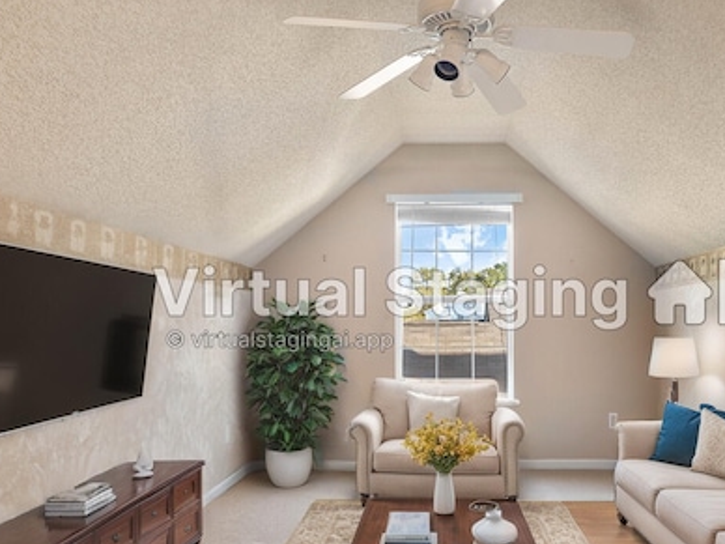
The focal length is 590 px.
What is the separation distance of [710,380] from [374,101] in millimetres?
3371

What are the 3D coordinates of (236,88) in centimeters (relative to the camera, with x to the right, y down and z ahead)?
(-62, -92, 318)

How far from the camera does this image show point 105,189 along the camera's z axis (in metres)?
3.26

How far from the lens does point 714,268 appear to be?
4299 mm

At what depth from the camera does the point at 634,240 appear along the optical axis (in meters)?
5.14

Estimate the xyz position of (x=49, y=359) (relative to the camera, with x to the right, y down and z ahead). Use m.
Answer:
(-1.38, 0.40, 2.89)

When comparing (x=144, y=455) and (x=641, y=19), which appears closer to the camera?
(x=641, y=19)

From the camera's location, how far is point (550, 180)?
216 inches

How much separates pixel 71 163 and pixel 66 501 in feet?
4.94

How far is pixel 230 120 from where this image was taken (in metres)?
3.41

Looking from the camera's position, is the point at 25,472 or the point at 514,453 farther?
the point at 514,453

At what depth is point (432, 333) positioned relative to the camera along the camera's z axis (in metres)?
5.67

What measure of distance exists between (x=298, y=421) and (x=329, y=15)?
3291 millimetres

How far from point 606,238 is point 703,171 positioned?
211 cm

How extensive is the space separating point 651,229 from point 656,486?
2266mm

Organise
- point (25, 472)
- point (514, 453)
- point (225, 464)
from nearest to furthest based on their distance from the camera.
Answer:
point (25, 472)
point (514, 453)
point (225, 464)

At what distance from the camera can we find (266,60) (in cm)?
310

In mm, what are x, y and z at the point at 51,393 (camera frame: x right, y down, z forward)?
(-1392, 562, 2910)

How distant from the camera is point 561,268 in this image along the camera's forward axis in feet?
17.9

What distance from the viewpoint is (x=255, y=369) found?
526cm

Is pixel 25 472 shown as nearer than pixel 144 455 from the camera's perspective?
Yes

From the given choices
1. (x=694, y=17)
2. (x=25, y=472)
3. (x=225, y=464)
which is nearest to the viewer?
(x=694, y=17)

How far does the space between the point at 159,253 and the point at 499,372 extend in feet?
10.5
